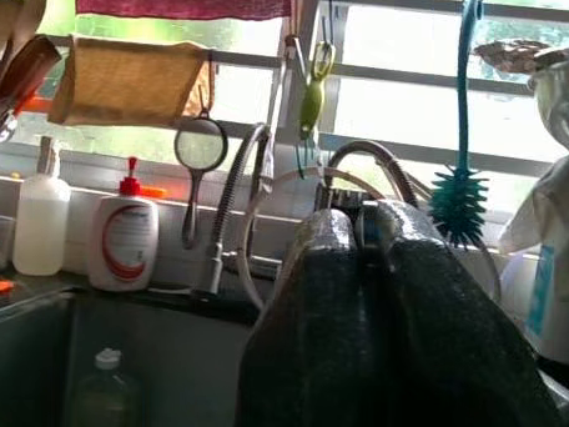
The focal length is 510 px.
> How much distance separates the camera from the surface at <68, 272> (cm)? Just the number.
75.5
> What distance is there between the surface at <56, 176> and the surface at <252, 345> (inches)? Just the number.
29.6
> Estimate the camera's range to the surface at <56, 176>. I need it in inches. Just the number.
28.9
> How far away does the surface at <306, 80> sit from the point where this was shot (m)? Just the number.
0.679
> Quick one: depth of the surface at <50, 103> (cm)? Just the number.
74.9
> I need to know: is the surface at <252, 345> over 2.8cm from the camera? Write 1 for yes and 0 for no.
1
